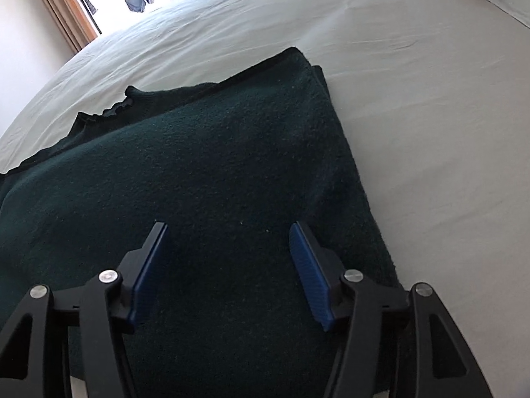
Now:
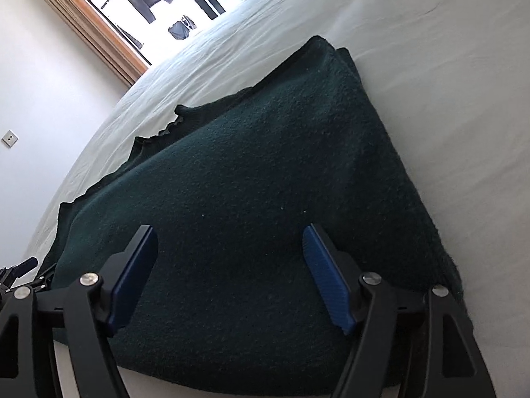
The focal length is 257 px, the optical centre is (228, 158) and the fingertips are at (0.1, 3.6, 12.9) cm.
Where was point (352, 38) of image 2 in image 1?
[324, 55]
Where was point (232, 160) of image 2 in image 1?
[189, 163]
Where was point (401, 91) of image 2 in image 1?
[369, 122]
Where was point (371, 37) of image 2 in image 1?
[344, 59]
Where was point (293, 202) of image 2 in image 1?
[255, 220]
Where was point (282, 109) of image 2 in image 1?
[249, 119]
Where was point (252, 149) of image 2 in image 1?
[212, 155]
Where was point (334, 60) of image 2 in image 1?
[312, 80]
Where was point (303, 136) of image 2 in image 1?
[270, 154]
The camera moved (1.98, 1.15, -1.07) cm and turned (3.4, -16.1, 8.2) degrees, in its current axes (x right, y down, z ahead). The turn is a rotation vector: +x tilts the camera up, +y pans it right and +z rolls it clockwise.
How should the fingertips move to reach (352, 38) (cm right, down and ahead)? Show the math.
Same point in image 1: (324, 55)
Lens distortion: too large to triangulate
Depth ≈ 22.1 cm
Right of the camera ≈ 12.7 cm
Down from the camera ≈ -12.4 cm
Offset = (right, down, depth) - fingertips = (12.7, -12.4, 22.1) - (0.1, 3.6, 12.9) = (12.6, -16.0, 9.2) cm
If I closed now, would that point be between the fingertips? no
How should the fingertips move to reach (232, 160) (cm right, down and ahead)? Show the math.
Same point in image 1: (189, 163)
Lens distortion: small
Corrected for the turn = (189, 163) rotated by (-3.4, 16.1, -8.2) degrees = (264, 179)
Shift in x = 264 - 232 = 32 px
Pixels from centre = 264 - 228 = 36 px
Depth = (focal length × move right - pixels from centre × move ahead) / shift = (257 × 1.98 - 36 × (-1.07)) / 32 = (508.86 - (-38.52)) / 32 = 547.38 / 32 = 17.1 cm
Right of the camera = (x - centre x) × depth / focal length = (232 - 228) × 17.1 / 257 = 0.3 cm
Down from the camera = (y - centre y) × depth / focal length = (160 - 158) × 17.1 / 257 = 0.1 cm
Offset = (right, down, depth) - fingertips = (0.3, 0.1, 17.1) - (0.1, 3.6, 12.9) = (0.2, -3.5, 4.2) cm
If I closed now, would that point be between the fingertips? no
